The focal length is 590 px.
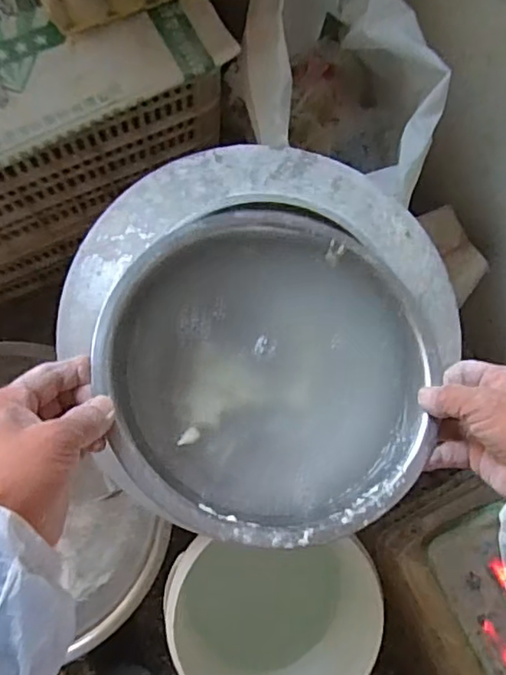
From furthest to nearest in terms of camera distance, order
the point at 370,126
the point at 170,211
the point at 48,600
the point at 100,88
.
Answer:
1. the point at 370,126
2. the point at 100,88
3. the point at 170,211
4. the point at 48,600

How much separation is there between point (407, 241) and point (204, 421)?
0.257 metres

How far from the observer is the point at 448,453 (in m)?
0.416

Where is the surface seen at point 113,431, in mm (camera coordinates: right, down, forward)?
(-89, 61, 380)

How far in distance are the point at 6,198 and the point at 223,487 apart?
612 mm

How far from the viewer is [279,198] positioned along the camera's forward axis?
21.32 inches

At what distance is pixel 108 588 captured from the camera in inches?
45.91

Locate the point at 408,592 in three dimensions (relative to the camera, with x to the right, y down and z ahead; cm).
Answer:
(23.7, 38.9, 88.0)

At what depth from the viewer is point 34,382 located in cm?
37.1

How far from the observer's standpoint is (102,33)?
29.58 inches

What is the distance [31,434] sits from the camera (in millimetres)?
323

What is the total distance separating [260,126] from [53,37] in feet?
0.890

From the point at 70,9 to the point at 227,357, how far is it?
1.707 ft

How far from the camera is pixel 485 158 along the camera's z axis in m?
0.848

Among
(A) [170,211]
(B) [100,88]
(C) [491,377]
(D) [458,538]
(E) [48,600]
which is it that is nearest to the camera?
(E) [48,600]

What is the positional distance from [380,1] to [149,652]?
1.161 m

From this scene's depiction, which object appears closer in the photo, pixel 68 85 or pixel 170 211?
pixel 170 211

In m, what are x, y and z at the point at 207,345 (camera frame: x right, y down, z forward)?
(-0.036, 0.007, 0.464)

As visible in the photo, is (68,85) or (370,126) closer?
(68,85)

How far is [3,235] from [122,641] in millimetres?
808

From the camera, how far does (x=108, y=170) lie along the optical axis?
0.893 m

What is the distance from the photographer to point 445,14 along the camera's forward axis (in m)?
0.814

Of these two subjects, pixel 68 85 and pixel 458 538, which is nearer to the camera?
pixel 458 538
